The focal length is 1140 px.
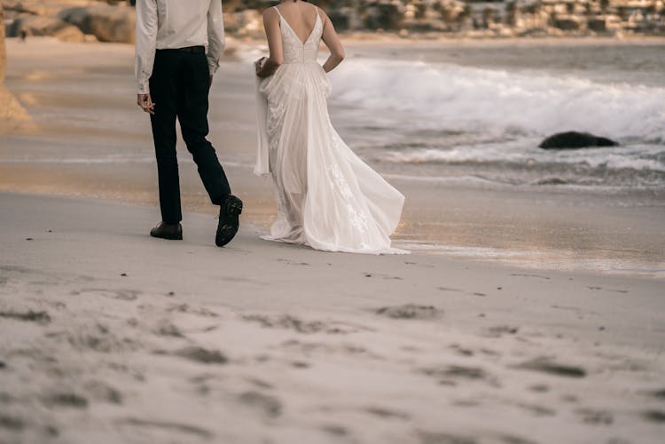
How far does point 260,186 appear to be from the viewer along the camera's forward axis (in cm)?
948

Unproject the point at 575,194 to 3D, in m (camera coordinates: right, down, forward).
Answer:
(2.18, -0.24, 10.20)

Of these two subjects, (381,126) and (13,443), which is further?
(381,126)

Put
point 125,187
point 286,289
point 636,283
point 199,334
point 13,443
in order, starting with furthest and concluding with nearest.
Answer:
point 125,187
point 636,283
point 286,289
point 199,334
point 13,443

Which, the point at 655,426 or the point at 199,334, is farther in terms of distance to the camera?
the point at 199,334

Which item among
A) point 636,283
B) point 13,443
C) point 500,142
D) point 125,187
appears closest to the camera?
point 13,443

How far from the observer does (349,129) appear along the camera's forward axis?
16.4 m

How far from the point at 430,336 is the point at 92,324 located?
1.19 metres

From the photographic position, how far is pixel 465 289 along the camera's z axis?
16.5 ft

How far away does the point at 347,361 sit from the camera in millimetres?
3693

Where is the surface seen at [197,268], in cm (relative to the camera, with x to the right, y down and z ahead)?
(-62, 21, 522)

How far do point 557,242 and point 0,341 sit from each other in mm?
4444

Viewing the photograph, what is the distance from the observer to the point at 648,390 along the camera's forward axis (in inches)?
140

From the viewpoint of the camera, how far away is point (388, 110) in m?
22.0

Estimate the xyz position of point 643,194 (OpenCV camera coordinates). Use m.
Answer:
(2.82, -0.25, 10.35)

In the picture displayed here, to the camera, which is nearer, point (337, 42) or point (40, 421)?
point (40, 421)

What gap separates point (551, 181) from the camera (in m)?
11.2

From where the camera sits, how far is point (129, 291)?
4516 mm

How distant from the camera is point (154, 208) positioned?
8.16 meters

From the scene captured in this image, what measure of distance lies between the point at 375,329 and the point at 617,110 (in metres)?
16.9

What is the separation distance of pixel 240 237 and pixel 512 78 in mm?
23682

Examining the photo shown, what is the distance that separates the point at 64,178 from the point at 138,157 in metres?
1.84

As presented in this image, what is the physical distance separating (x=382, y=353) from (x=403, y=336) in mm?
267
